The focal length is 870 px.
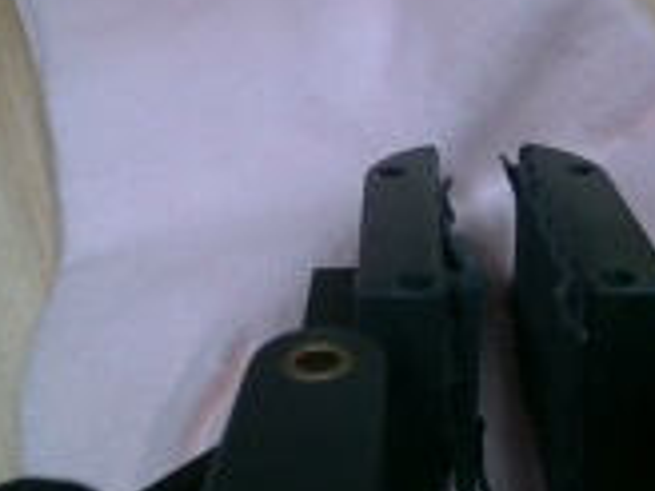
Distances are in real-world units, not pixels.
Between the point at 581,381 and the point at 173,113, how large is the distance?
63 mm

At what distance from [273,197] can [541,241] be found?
0.113 ft

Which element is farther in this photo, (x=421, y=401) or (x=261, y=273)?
(x=261, y=273)

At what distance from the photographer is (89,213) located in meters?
0.11

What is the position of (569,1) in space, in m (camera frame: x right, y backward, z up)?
(0.030, -0.102, 0.030)

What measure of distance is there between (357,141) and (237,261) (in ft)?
0.07

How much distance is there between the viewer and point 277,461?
0.185 ft

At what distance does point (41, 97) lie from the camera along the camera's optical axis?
0.12 metres

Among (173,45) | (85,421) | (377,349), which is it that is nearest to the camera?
(377,349)

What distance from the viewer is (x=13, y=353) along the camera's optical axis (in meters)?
0.12

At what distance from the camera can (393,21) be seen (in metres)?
0.11

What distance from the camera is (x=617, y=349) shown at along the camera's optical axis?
0.07 m

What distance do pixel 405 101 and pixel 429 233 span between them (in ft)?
0.10

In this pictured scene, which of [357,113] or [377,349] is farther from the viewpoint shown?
[357,113]

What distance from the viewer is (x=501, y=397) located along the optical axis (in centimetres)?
8.8

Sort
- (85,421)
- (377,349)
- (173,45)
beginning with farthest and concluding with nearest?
(173,45) → (85,421) → (377,349)

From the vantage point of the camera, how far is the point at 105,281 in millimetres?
101

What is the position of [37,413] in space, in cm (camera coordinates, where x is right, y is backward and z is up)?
(-3.2, -10.2, -1.8)

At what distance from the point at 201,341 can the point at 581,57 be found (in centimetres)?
5.5

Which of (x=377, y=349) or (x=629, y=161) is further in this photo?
(x=629, y=161)

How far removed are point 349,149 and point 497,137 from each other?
1.8 cm

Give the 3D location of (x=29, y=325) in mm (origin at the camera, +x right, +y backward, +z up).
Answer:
(-39, -119, -10)

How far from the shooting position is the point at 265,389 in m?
0.06
